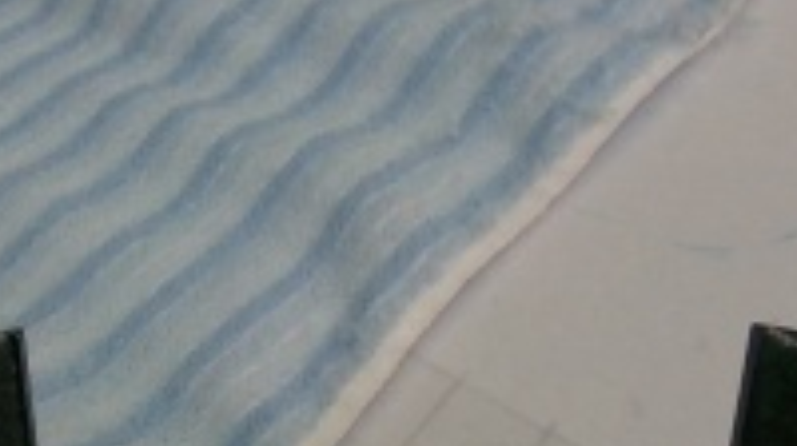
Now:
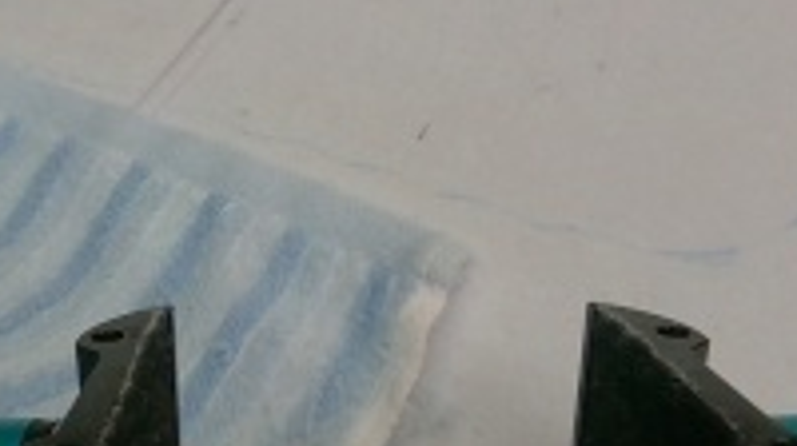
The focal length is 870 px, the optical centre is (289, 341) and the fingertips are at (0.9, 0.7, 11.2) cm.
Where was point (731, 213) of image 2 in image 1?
[731, 224]
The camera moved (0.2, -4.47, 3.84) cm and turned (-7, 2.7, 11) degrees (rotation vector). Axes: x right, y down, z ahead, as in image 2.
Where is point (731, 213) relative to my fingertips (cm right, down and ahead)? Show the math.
Match in image 1: (731, 224)
Lens distortion: small
Without the rotation = (731, 224) rotated by (7, -2.7, -11) degrees = (652, 38)
Disparity in y = 38 - 213 = -175 px
Pixels from centre = 38 - 341 = -303 px
Depth = (focal length · move down - pixels from centre · move ahead) / disparity = (870 · (-4.47) - (-303) · 3.84) / (-175) = (-3888.9 - (-1163.52)) / (-175) = -2725.38 / (-175) = 15.6 cm
Right of the camera = (x - centre x) · depth / focal length = (731 - 289) · 15.6 / 870 = 7.9 cm
Down from the camera = (y - centre y) · depth / focal length = (213 - 341) · 15.6 / 870 = -2.3 cm
From the fingertips = (right, down, depth) - fingertips = (7.9, -2.3, 15.6) - (0.9, 0.7, 11.2) = (7.0, -3.0, 4.4) cm
Between the fingers? no
